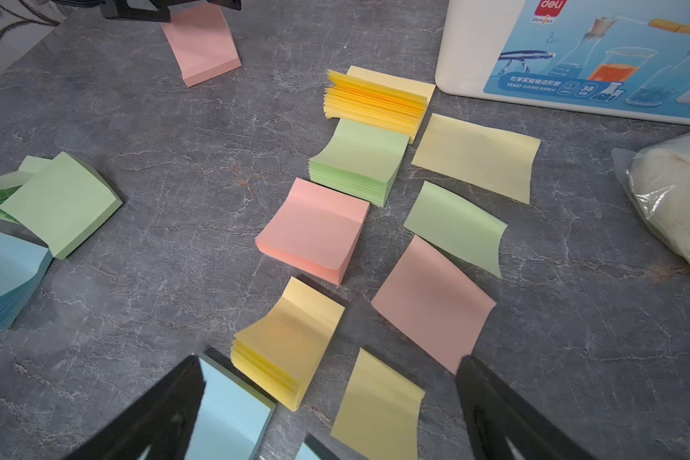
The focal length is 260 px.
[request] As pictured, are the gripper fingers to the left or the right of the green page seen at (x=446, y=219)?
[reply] left
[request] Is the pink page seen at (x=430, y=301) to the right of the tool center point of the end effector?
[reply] yes
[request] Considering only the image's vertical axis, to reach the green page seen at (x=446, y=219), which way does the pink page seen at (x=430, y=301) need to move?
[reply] up
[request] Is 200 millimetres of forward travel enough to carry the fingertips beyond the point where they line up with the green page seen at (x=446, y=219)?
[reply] yes
